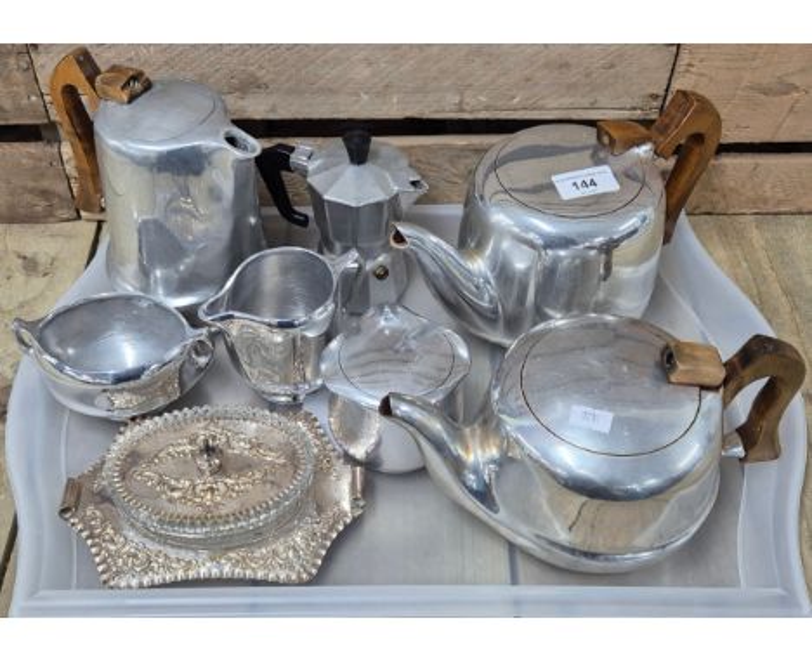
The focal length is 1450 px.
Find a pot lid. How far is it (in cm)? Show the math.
Location: (212, 472)
Edge pixels: (106, 485), (313, 460)
Apparent span = sqrt((313 - 106)^2 + (485 - 460)^2) = 209 px
Real span: about 13.1 cm
Depth = focal length * real span / apparent span = 1450 * 13.1 / 209 = 90.9 cm
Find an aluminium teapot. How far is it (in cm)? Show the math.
Location: (602, 439)
Edge pixels: (432, 474), (797, 391)
Apparent span = sqrt((797 - 432)^2 + (474 - 391)^2) = 374 px
Real span: about 22.0 cm
Depth = focal length * real span / apparent span = 1450 * 22.0 / 374 = 85.3 cm
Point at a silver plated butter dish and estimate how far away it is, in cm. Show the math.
Location: (212, 497)
Edge pixels: (59, 514), (361, 483)
Apparent span = sqrt((361 - 59)^2 + (514 - 483)^2) = 304 px
Real span: about 18.8 cm
Depth = focal length * real span / apparent span = 1450 * 18.8 / 304 = 89.7 cm
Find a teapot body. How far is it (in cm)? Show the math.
Location: (563, 243)
Edge pixels: (471, 261), (663, 217)
Apparent span = sqrt((663 - 471)^2 + (261 - 217)^2) = 197 px
Real span: about 12.8 cm
Depth = focal length * real span / apparent span = 1450 * 12.8 / 197 = 94.2 cm
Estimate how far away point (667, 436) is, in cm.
83.7
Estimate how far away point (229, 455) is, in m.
0.925
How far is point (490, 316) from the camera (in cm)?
97.2
